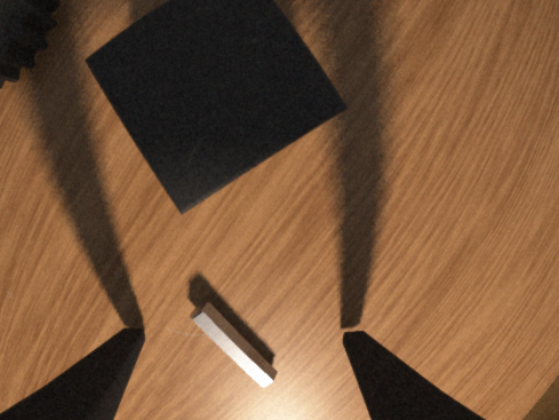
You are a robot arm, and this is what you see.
The vector from the cube at [213, 84] to the gear at [4, 24] has a length of 82 millimetres.
From where the picture was taken, the point at [329, 137] is about 99 millimetres away.
Seen from the camera, the point at [418, 31] lies at a depth of 96 millimetres.
The gear at [4, 24] is at a depth of 65 millimetres.
